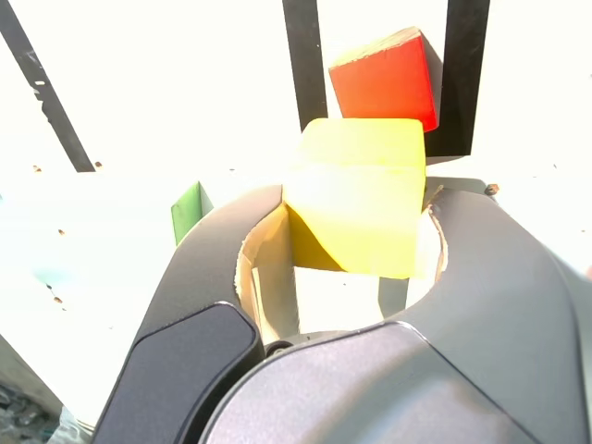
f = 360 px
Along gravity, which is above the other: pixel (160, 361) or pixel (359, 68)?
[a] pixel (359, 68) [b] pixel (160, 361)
b
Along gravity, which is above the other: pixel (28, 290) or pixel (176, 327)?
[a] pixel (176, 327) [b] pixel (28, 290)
a
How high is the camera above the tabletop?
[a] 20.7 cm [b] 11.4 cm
a
